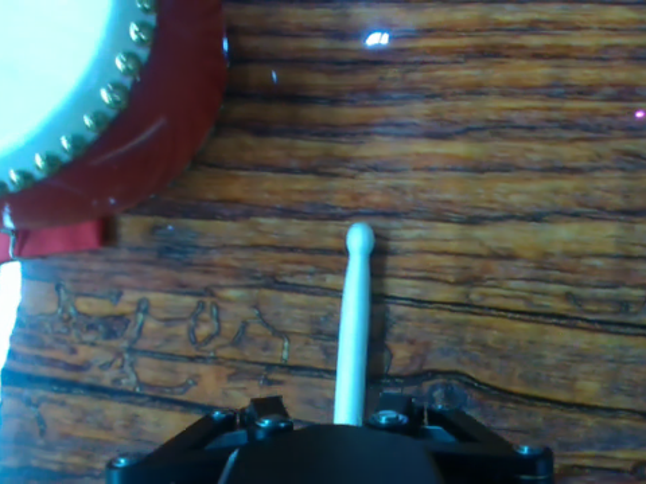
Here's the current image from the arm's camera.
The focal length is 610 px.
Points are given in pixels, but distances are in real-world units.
The estimated distance from the spot at [498, 348] to the spot at [205, 28] is 22.0 centimetres.
Comparing the spot at [322, 377] and the spot at [90, 175], the smaller distance from the camera belongs to the spot at [90, 175].
In camera coordinates, the spot at [205, 28] has a depth of 28.9 centimetres.
distance from the spot at [178, 371] to the spot at [322, 377] is roughly 8.3 centimetres
For the spot at [189, 404] versus the spot at [86, 198], closer to the camera is the spot at [86, 198].
The spot at [189, 404] and the spot at [86, 198] are 13.2 centimetres apart.
As far as I can tell, the spot at [178, 371] is 35.0 centimetres from the camera.
